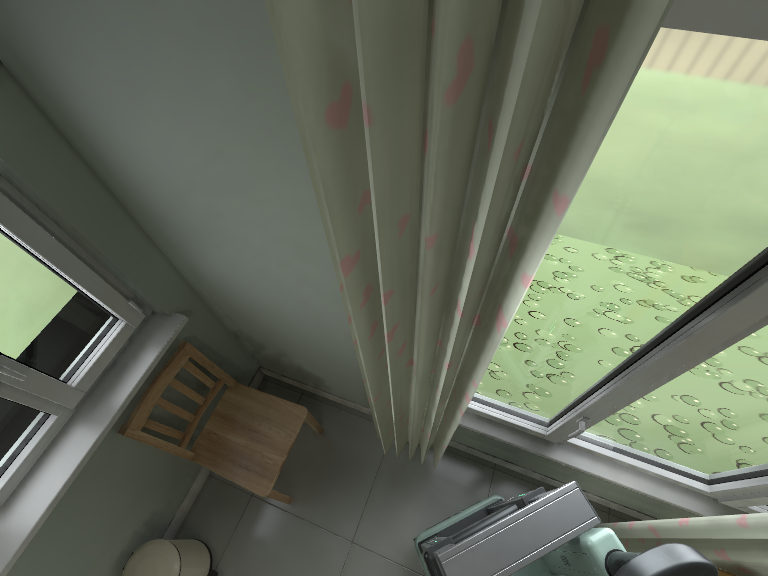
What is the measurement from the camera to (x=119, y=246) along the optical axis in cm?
130.3

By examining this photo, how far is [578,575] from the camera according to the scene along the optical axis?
1090 mm

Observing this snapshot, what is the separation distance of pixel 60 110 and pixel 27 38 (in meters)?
0.194

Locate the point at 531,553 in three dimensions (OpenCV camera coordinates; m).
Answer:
(0.371, 0.668, 0.998)

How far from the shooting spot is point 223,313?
1843 mm

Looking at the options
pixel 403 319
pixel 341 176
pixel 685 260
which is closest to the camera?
pixel 341 176

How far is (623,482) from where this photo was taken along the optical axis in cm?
174.7

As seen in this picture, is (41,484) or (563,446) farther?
(563,446)

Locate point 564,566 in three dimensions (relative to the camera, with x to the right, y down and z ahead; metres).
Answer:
(0.529, 0.817, 1.163)

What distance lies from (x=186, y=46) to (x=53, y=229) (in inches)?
33.79

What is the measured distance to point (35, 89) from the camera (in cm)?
92.7

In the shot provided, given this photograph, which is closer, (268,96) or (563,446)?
(268,96)

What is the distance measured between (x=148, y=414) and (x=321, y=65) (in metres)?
1.660

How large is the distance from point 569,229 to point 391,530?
2.356 metres

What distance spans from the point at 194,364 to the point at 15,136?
1.159m

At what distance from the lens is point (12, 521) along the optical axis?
4.092 feet

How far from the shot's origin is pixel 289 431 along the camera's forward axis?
191.7 centimetres

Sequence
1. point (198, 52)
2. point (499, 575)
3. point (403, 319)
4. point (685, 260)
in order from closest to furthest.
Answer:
point (198, 52) → point (403, 319) → point (499, 575) → point (685, 260)

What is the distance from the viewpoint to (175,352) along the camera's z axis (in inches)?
65.18

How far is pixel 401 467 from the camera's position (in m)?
2.230

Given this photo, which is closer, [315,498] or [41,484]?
[41,484]

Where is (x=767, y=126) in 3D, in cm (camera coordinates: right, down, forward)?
(191.1, -80.5, 197.6)

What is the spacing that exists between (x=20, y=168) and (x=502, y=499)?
7.095 ft
